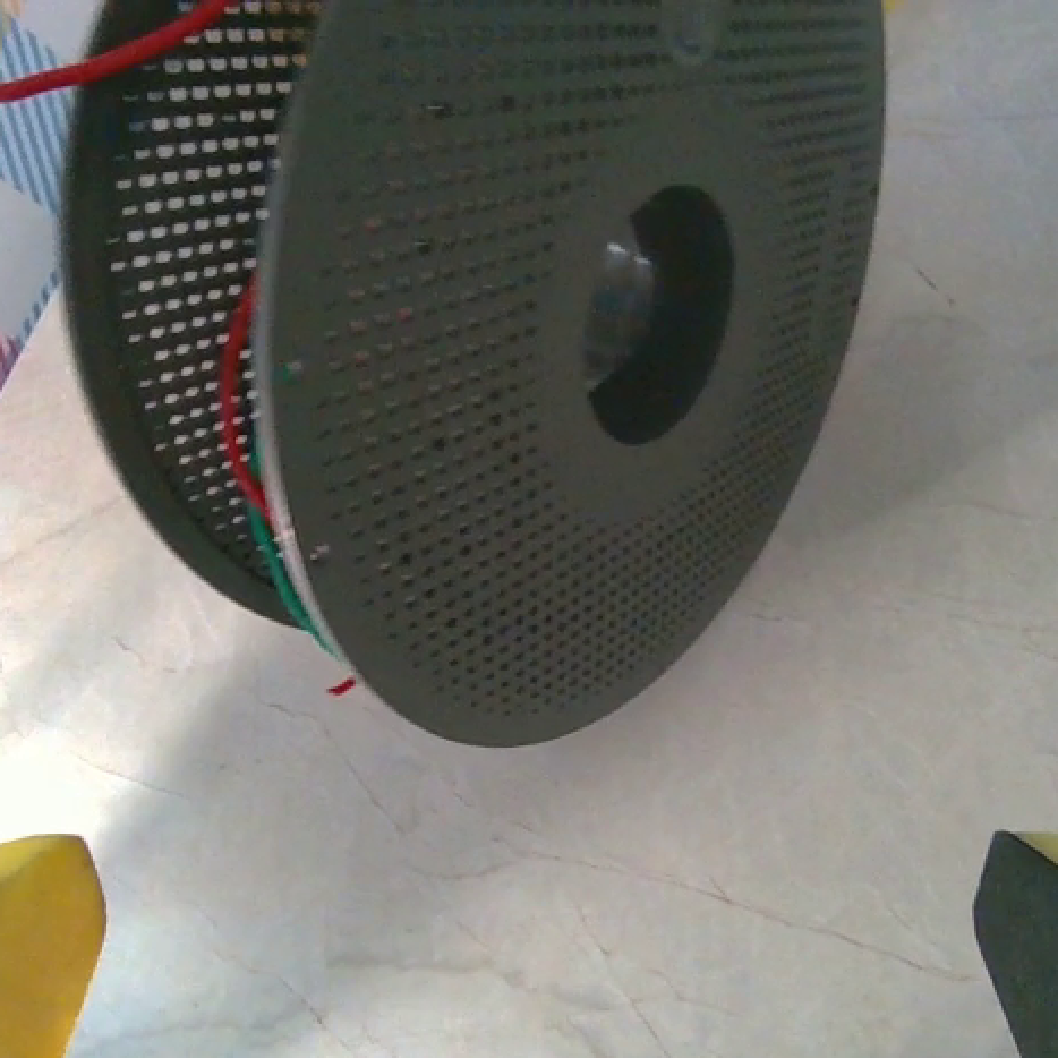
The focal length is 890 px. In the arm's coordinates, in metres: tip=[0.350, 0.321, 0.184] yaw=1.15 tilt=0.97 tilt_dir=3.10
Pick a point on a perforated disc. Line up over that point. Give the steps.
Perforated disc: at (565, 259)
Going straight down, the gripper lands at: (847, 912)
Gap right in the picture ≈ -0.007 m
Gap up in the picture ≈ 0.103 m
Picture right, in the arm's axes = (cos(yaw), sin(yaw)) = (cos(1.15), sin(1.15)) = (0.408, 0.913)
Picture up, in the arm's axes = (-sin(yaw), cos(yaw)) = (-0.913, 0.408)
Move = gap right · picture right + gap up · picture up = -0.007 · (0.408, 0.913) + 0.103 · (-0.913, 0.408) = (-0.097, 0.036) m
Goal = tip + move = (0.350, 0.321) + (-0.097, 0.036) = (0.253, 0.357) m
Distance to move = √((-0.097)² + 0.036²) = 0.103 m
Lined up before moving (within 0.02 m)? 0.103 ≥ 0.02, so no
